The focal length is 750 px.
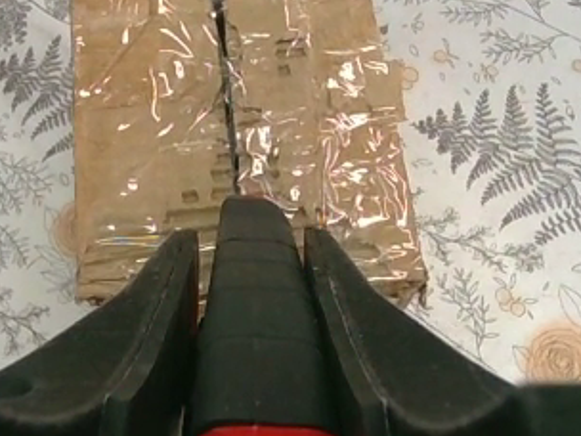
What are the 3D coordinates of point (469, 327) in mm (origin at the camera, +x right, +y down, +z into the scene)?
(101, 62, 438)

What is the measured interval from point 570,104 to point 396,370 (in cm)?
43.3

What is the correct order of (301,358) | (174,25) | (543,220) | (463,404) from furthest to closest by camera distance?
(543,220) → (174,25) → (301,358) → (463,404)

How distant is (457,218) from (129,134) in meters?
0.264

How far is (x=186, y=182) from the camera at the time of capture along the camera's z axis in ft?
0.776

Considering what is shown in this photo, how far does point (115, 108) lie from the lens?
0.244 meters

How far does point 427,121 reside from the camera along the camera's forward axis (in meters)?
0.473

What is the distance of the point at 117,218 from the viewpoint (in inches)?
9.19

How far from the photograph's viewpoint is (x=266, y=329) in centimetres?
10.6

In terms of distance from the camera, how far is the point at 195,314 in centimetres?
13.1

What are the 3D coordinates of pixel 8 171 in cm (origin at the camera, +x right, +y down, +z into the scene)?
(-18.0, -3.0, 47.2)

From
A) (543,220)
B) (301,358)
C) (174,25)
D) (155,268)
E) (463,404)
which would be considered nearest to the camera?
(463,404)

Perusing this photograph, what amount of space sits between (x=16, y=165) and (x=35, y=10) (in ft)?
0.377

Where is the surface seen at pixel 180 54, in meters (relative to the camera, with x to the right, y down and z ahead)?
(-0.037, -0.055, 0.250)

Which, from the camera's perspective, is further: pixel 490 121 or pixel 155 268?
pixel 490 121

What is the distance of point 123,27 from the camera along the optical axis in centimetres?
25.3

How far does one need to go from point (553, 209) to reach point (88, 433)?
0.435 meters

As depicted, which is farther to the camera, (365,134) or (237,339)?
(365,134)

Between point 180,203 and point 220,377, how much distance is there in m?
0.144

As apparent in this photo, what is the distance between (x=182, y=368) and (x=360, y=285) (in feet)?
0.094

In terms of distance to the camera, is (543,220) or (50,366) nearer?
(50,366)

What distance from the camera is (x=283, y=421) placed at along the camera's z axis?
8.7cm

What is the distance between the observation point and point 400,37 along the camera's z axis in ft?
1.608
